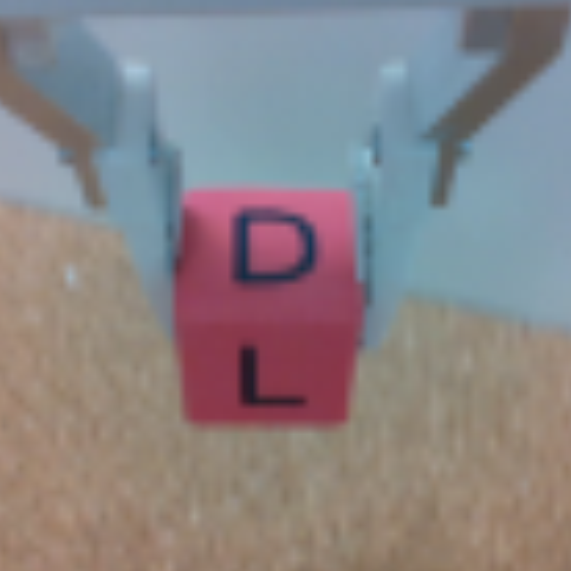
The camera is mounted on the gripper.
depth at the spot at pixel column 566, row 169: 33.6 cm
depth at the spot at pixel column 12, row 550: 27.1 cm
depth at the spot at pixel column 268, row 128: 36.6 cm
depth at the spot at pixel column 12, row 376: 31.9 cm
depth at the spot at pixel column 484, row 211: 35.3 cm
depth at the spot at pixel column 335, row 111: 35.6 cm
